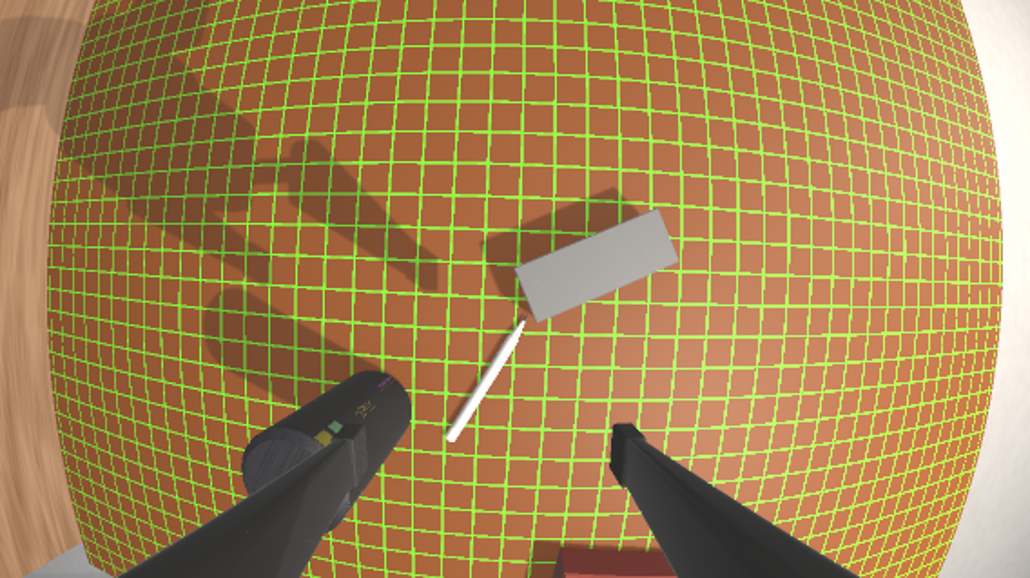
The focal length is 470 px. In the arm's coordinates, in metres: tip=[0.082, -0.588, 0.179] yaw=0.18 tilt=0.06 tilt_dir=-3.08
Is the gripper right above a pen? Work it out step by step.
Pen: pixel (485, 383)
Where the gripper would land: (501, 367)
Offset right in the picture ~ -0.010 m
Offset up in the picture ~ -0.009 m
Picture right, in the arm's axes = (cos(yaw), sin(yaw)) = (cos(0.18), sin(0.18)) = (0.984, 0.179)
Picture up, in the arm's axes = (-sin(yaw), cos(yaw)) = (-0.179, 0.984)
Move = offset right * picture right + offset up * picture up = -0.010 * (0.984, 0.179) + (-0.009) * (-0.179, 0.984) = (-0.008, -0.011) m
Goal = tip + move = (0.082, -0.588) + (-0.008, -0.011) = (0.074, -0.599) m
Distance to move = sqrt((-0.008)**2 + (-0.011)**2) = 0.014 m
Lined up (within 0.02 m)? 0.014 < 0.02, so yes
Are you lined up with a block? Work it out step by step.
Block: pixel (595, 265)
Where the gripper would land: (501, 367)
Offset right in the picture ~ 0.055 m
Offset up in the picture ~ 0.066 m
Picture right, in the arm's axes = (cos(yaw), sin(yaw)) = (cos(0.18), sin(0.18)) = (0.984, 0.179)
Picture up, in the arm's axes = (-sin(yaw), cos(yaw)) = (-0.179, 0.984)
Move = offset right * picture right + offset up * picture up = 0.055 * (0.984, 0.179) + 0.066 * (-0.179, 0.984) = (0.042, 0.075) m
Goal = tip + move = (0.082, -0.588) + (0.042, 0.075) = (0.124, -0.513) m
Distance to move = sqrt(0.042**2 + 0.075**2) = 0.086 m
Lined up (within 0.02 m)? 0.086 >= 0.02, so no
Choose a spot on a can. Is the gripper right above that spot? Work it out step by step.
Can: pixel (321, 421)
Where the gripper would land: (501, 367)
Offset right in the picture ~ -0.077 m
Offset up in the picture ~ -0.004 m
Picture right, in the arm's axes = (cos(yaw), sin(yaw)) = (cos(0.18), sin(0.18)) = (0.984, 0.179)
Picture up, in the arm's axes = (-sin(yaw), cos(yaw)) = (-0.179, 0.984)
Move = offset right * picture right + offset up * picture up = -0.077 * (0.984, 0.179) + (-0.004) * (-0.179, 0.984) = (-0.075, -0.018) m
Goal = tip + move = (0.082, -0.588) + (-0.075, -0.018) = (0.007, -0.606) m
Distance to move = sqrt((-0.075)**2 + (-0.018)**2) = 0.077 m
Lined up (within 0.02 m)? 0.077 >= 0.02, so no
